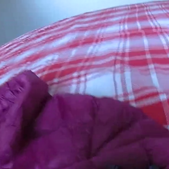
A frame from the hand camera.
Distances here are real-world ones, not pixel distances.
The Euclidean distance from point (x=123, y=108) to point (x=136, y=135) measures 36 millimeters.
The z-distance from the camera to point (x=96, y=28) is 558 millimeters.
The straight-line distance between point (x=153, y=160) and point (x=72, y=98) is 118 millimeters.
